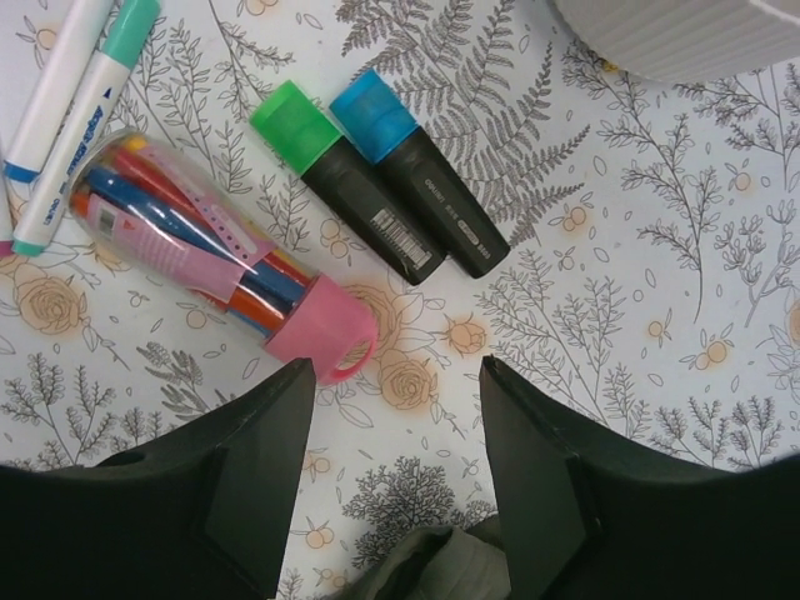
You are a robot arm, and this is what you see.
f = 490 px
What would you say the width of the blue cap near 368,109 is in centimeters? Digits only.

2.6

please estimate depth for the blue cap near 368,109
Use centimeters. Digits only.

21.3

